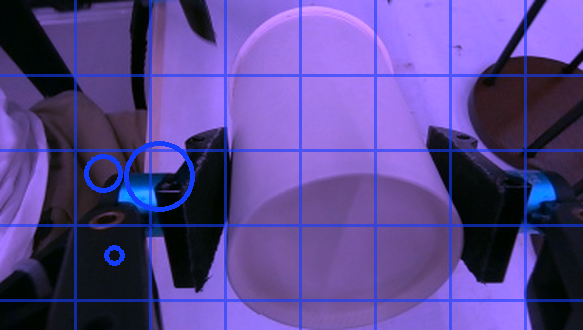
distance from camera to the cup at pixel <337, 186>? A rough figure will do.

Estimated at 7 centimeters.

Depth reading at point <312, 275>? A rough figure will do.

The depth is 8 centimeters.

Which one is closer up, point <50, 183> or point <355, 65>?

Point <355, 65> is the nearer one.

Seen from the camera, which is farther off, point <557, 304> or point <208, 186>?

It's point <208, 186>.

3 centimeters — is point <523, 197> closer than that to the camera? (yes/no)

No

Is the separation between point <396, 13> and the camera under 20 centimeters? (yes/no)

No

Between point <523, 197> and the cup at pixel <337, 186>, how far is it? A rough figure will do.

Approximately 4 centimeters.

